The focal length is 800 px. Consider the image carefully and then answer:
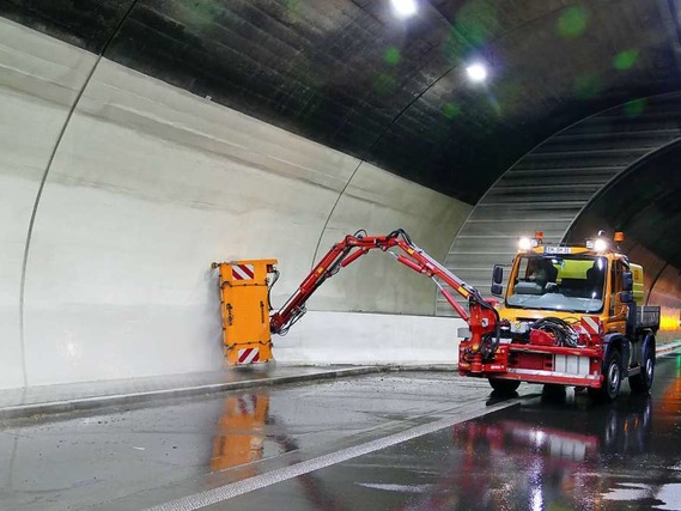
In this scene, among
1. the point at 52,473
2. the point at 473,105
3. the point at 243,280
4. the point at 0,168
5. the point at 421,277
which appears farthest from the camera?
the point at 421,277

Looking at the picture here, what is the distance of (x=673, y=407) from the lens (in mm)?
13159

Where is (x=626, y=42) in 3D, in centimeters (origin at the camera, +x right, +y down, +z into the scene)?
(620, -462, 1734)

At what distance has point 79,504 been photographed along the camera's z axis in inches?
241

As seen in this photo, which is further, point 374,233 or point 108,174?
point 374,233

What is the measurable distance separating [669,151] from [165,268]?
15161mm

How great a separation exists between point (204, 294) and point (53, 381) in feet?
12.7

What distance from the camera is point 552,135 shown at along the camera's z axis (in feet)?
78.1

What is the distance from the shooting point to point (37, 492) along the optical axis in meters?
6.47

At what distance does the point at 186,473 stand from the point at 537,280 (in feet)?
28.3

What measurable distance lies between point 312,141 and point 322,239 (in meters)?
3.09

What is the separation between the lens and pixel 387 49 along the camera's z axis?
14.9 meters

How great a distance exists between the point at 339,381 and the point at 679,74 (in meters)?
11.4

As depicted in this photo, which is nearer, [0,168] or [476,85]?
[0,168]

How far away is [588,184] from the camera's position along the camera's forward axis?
74.5 feet

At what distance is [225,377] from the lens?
47.9 ft

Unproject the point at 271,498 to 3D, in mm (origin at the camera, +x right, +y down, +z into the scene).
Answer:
(-548, 1920, 6330)

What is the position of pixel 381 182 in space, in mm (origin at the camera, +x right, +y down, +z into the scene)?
(984, -1765, 19356)

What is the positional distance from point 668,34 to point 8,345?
14.1 m

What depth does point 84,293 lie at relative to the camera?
12.9 m

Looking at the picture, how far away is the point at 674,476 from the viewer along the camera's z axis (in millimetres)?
7449

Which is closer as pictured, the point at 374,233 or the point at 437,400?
the point at 437,400

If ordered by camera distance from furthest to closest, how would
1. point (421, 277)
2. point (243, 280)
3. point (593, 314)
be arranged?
1. point (421, 277)
2. point (243, 280)
3. point (593, 314)
